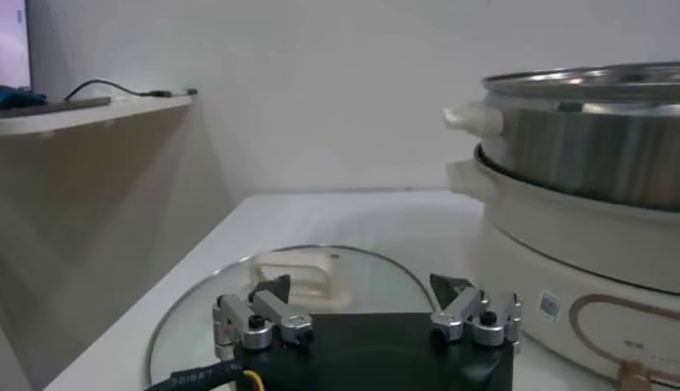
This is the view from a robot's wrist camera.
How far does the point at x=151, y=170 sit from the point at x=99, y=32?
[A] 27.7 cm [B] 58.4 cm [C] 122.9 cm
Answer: [A] 27.7 cm
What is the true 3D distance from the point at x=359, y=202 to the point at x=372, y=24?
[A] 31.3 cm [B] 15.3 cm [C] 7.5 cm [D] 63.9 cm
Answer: [A] 31.3 cm
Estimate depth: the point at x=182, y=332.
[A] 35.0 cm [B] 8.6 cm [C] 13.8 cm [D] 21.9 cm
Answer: [A] 35.0 cm
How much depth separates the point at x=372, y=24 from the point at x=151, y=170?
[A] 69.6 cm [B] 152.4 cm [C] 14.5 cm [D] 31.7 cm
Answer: [C] 14.5 cm
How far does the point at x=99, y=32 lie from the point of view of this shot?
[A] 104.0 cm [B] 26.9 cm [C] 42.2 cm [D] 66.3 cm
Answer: [D] 66.3 cm
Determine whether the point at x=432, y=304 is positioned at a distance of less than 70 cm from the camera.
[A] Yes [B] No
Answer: [A] Yes
